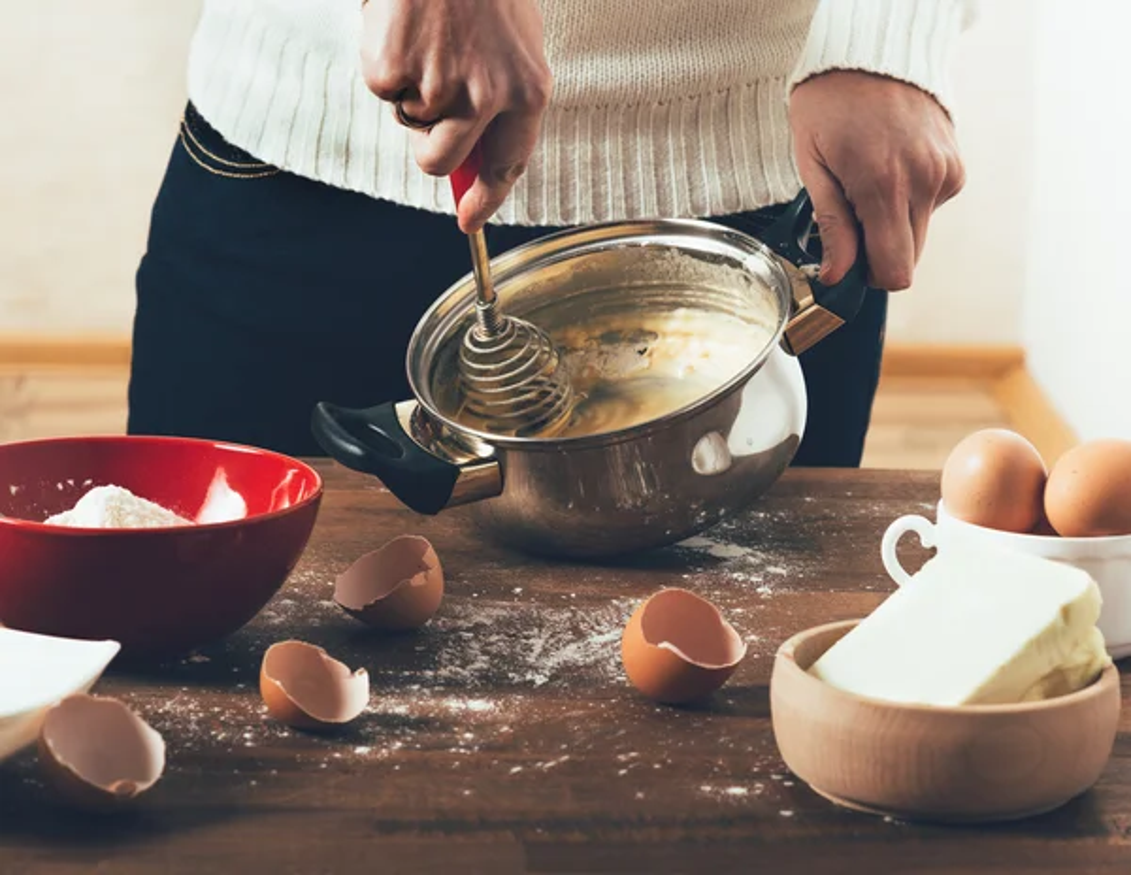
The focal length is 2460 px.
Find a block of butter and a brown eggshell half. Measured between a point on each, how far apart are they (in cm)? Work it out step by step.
Block of butter: pixel (975, 632), depth ~ 92.3 cm
Brown eggshell half: pixel (98, 751), depth ~ 91.3 cm
Offset in the image plane ~ 33.0 cm
Depth offset = 92.3 - 91.3 = 1.0 cm
Distance = sqrt(offset in the image plane**2 + depth offset**2) = sqrt(33.0**2 + 1.0**2) = 33.0 cm
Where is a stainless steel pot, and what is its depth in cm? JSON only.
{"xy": [638, 457], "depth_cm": 110.9}
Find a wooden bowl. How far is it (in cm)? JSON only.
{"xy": [935, 745], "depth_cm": 88.7}
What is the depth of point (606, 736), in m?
0.973
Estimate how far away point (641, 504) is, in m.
1.133
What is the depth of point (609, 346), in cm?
123.1
